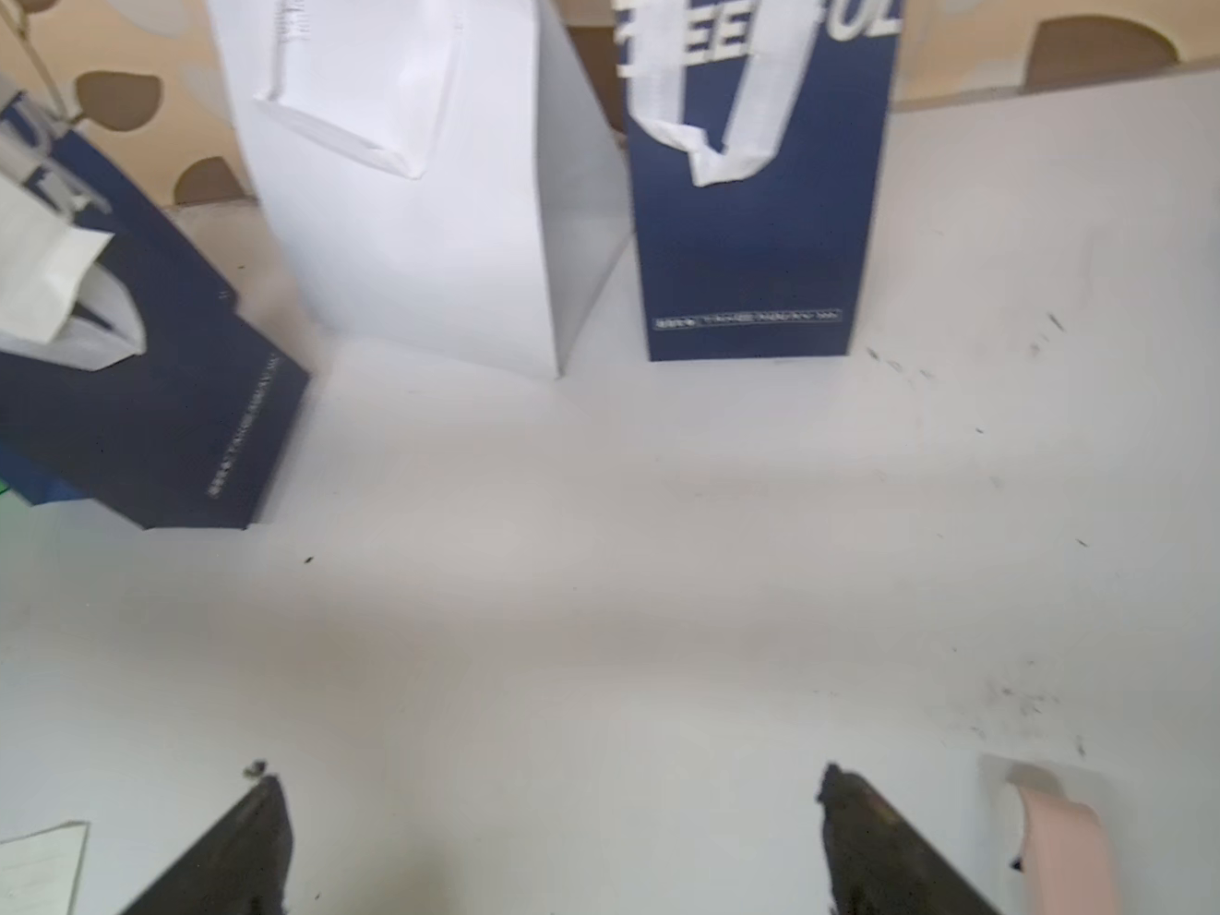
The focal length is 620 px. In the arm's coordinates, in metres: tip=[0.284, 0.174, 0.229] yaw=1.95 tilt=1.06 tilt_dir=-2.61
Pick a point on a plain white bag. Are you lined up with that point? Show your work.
Plain white bag: at (436, 162)
Going straight down, the gripper lands at: (675, 875)
Error right in the picture ≈ -0.090 m
Error up in the picture ≈ 0.316 m
Picture right, in the arm's axes = (cos(yaw), sin(yaw)) = (cos(1.95), sin(1.95)) = (-0.370, 0.929)
Picture up, in the arm's axes = (-sin(yaw), cos(yaw)) = (-0.929, -0.370)
Move = error right × picture right + error up × picture up = -0.090 × (-0.370, 0.929) + 0.316 × (-0.929, -0.370) = (-0.260, -0.201) m
New position = tip + move = (0.284, 0.174) + (-0.260, -0.201) = (0.024, -0.027) m
Distance to move = √((-0.260)² + (-0.201)²) = 0.329 m
Lined up (within 0.02 m)? 0.329 ≥ 0.02, so no
